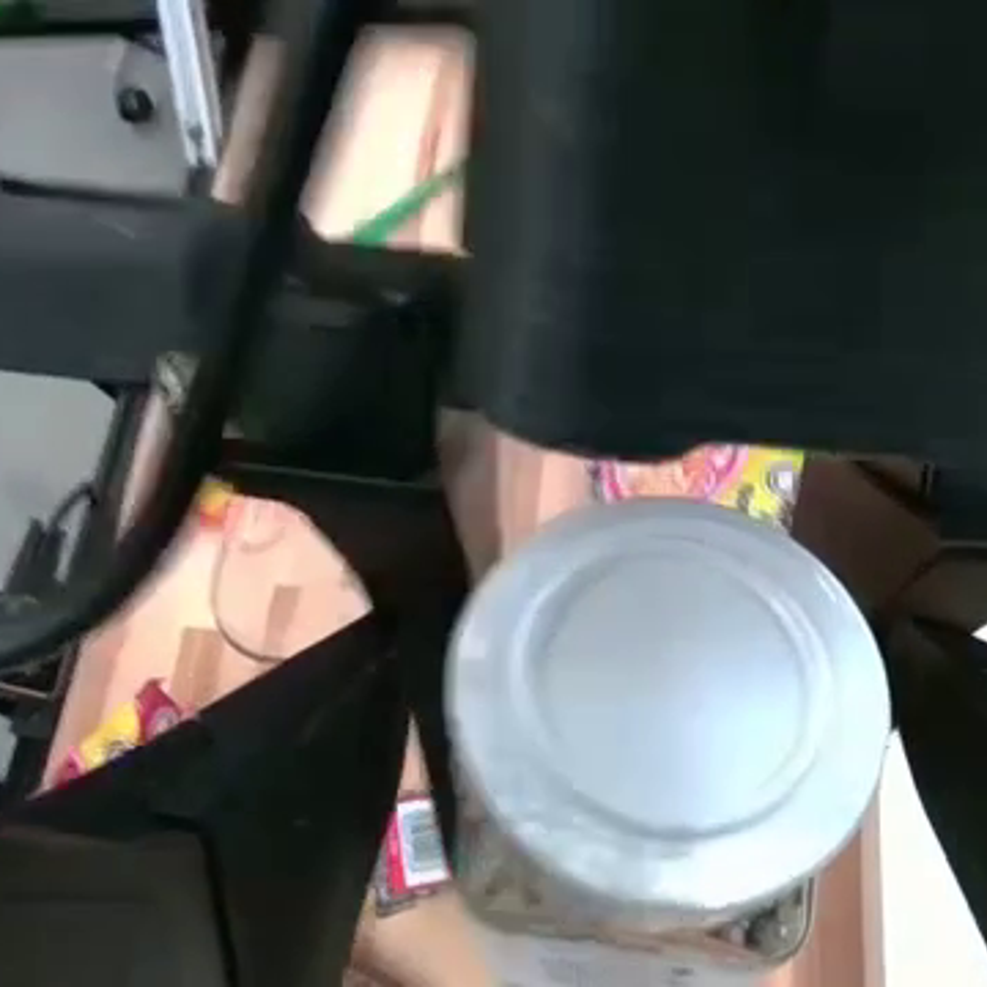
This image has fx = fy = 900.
Check whether the width of the white lid near (667, 689) is under 0.87 inches. Write 1 for yes and 0 for no. -> 0
distance from camera to the white lid near (667, 689)? -> approximately 3.5 inches
